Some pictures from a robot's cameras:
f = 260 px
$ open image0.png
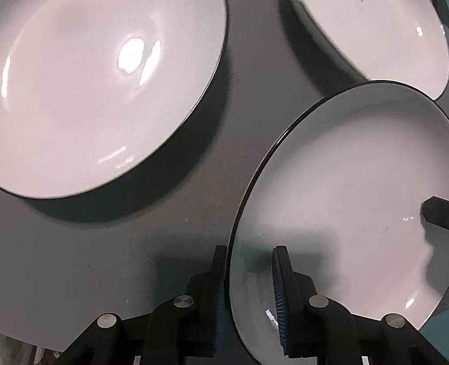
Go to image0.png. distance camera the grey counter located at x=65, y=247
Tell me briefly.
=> 4.6 inches, roughly.
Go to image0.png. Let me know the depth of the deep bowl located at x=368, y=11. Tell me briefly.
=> The deep bowl located at x=368, y=11 sits about 5.4 inches away.
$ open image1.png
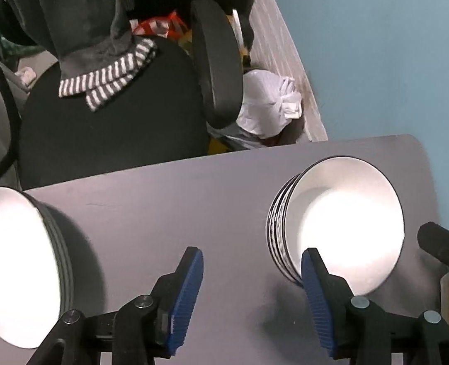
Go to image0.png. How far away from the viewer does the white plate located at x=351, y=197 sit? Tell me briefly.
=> Somewhere near 4.6 inches.
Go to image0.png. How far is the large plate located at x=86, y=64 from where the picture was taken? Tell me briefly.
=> Close to 4.5 inches.
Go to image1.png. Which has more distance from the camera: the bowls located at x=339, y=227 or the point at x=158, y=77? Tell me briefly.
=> My answer is the point at x=158, y=77.
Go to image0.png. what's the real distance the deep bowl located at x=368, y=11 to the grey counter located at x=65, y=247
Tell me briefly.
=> About 10.0 inches apart.
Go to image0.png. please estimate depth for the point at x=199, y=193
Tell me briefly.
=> The camera is 5.1 inches from the point at x=199, y=193.
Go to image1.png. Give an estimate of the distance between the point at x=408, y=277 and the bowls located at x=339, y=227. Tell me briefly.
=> 6.6 inches
